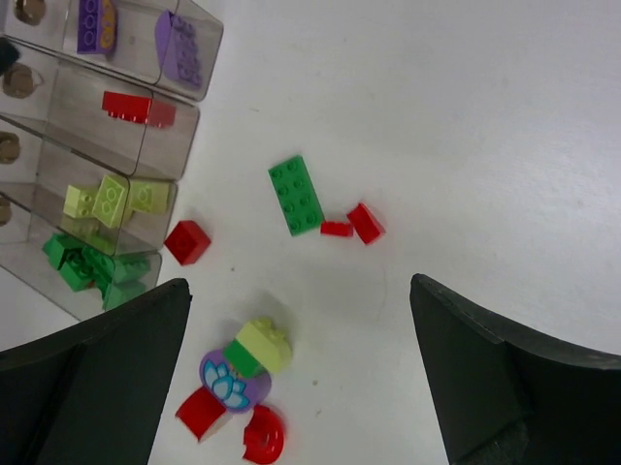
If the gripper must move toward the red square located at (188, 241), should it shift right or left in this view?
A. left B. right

A. left

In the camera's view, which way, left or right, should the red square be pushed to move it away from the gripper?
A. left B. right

A. left

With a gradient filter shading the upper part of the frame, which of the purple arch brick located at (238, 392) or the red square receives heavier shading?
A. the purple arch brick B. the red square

B. the red square

